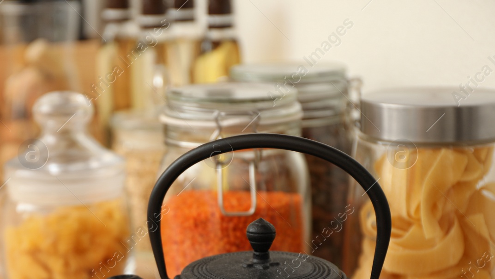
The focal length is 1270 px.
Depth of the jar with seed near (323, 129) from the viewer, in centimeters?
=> 99.4 centimeters
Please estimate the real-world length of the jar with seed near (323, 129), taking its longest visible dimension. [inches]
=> 6.4 inches
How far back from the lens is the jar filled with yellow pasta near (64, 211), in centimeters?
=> 97.4 centimeters
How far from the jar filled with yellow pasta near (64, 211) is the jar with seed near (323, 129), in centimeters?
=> 21.3 centimeters
